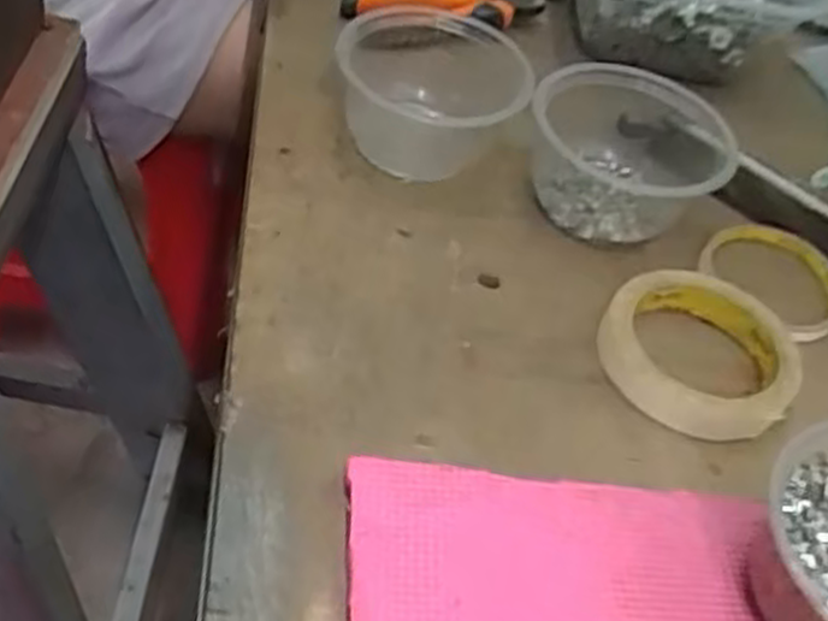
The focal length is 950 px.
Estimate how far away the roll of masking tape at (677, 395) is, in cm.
50.1
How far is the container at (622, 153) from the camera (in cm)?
57.4
